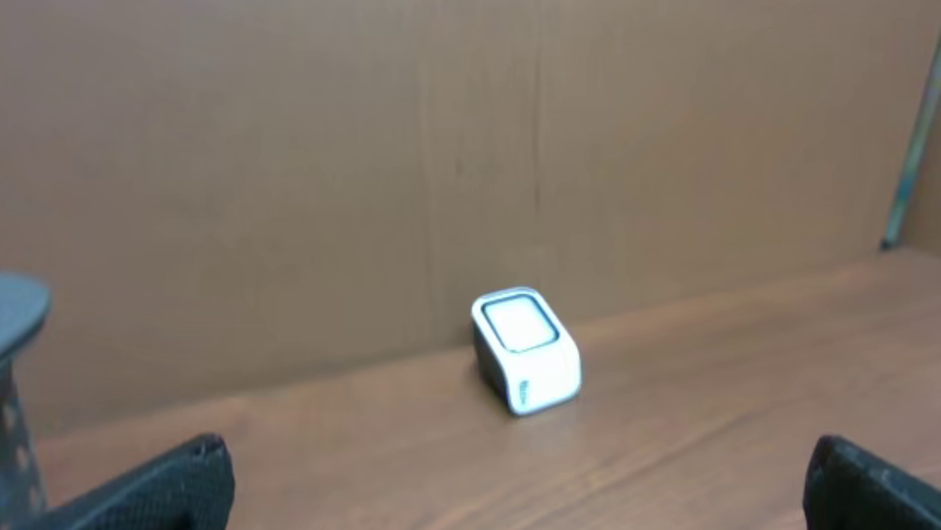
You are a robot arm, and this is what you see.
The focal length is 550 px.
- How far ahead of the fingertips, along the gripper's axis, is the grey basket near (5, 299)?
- 15.8 centimetres.
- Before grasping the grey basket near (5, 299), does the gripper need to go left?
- Yep
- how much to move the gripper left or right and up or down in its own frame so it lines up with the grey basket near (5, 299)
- 24.1 centimetres left, then 5.6 centimetres down.
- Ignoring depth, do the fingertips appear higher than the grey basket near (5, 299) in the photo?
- Nope.
